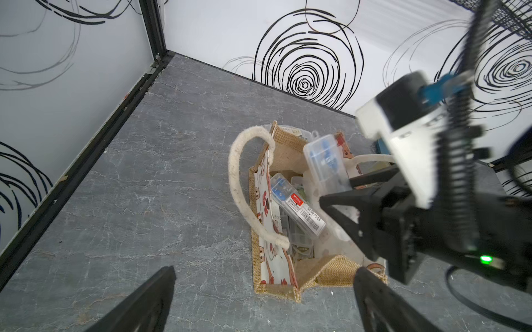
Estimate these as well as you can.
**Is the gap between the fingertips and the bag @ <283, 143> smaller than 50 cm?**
Yes

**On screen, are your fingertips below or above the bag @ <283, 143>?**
Below

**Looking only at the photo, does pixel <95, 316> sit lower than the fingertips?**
Yes

